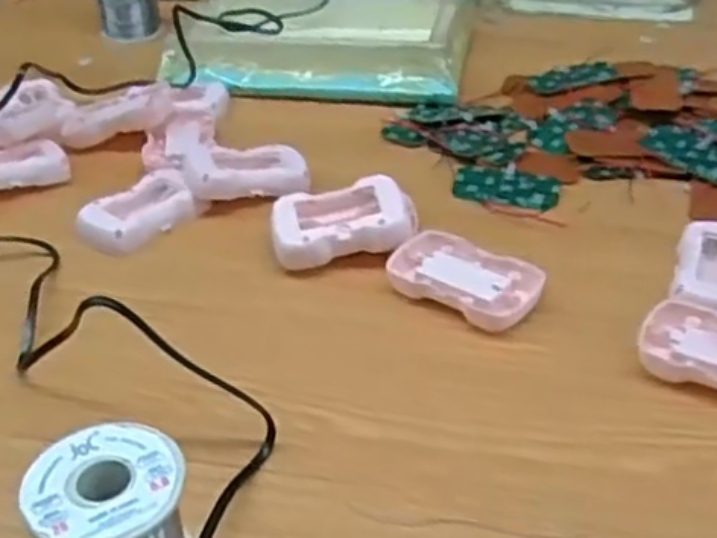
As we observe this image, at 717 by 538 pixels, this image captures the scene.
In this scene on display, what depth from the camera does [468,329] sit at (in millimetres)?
521

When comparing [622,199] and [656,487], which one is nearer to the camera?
[656,487]

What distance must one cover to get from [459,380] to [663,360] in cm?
10.6

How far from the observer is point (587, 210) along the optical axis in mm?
623

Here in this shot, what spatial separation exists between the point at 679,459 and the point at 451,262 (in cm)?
17.8

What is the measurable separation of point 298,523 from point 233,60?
472 mm

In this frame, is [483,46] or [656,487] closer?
[656,487]

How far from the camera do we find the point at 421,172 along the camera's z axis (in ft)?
2.174

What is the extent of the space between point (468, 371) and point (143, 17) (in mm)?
569

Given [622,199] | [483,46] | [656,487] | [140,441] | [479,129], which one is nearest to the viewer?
[140,441]

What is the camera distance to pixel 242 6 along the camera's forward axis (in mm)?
852

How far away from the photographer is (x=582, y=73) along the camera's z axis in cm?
74.5

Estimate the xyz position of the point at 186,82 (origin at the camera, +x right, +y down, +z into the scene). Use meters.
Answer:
(-0.145, -0.157, 0.759)

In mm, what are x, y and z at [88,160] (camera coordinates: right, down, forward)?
(-204, -82, 683)

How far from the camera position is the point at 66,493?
14.01 inches

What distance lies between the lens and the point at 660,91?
727 mm

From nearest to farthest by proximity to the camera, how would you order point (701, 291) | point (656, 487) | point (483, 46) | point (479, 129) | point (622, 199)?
point (656, 487) → point (701, 291) → point (622, 199) → point (479, 129) → point (483, 46)

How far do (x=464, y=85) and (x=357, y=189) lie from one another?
0.770 feet

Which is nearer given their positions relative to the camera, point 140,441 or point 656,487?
point 140,441

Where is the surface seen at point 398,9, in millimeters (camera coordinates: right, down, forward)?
(37, -238, 829)

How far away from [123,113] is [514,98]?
31.6 cm

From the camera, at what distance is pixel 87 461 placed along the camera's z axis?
369mm

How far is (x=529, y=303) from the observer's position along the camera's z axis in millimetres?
527
